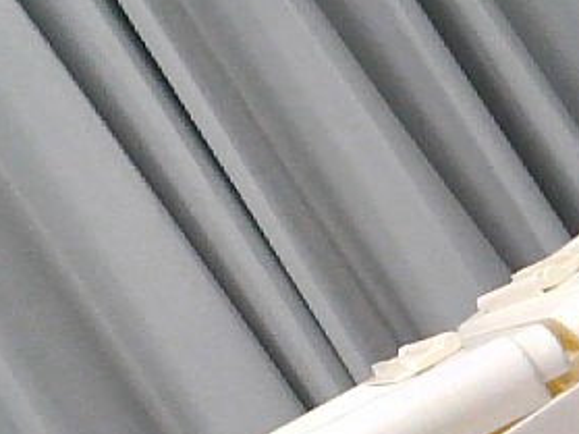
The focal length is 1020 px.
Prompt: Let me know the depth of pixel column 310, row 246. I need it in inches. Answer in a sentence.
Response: The depth of pixel column 310, row 246 is 35 in.

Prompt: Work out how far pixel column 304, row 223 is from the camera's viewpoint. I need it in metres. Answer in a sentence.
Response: The camera is separated from pixel column 304, row 223 by 0.90 m.

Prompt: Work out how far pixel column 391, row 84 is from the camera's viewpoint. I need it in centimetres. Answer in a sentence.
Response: The camera sees pixel column 391, row 84 at a depth of 95 cm.

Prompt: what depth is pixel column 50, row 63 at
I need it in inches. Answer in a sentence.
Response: Looking through the camera, pixel column 50, row 63 is about 35 in away.

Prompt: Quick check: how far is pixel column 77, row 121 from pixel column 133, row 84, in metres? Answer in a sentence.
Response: Measured in 3D, the distance from pixel column 77, row 121 to pixel column 133, row 84 is 0.06 m.

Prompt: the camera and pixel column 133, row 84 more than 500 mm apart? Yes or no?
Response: Yes.

